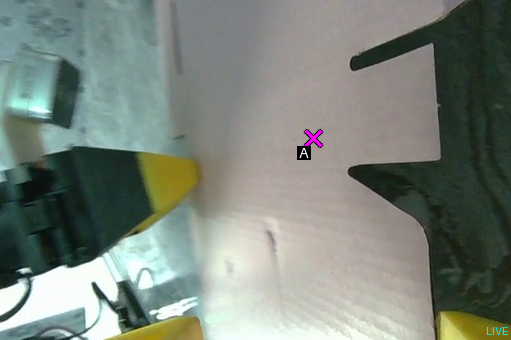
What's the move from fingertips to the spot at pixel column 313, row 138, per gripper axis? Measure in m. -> left by 0.001 metres, up by 0.004 metres and forward by 0.123 metres
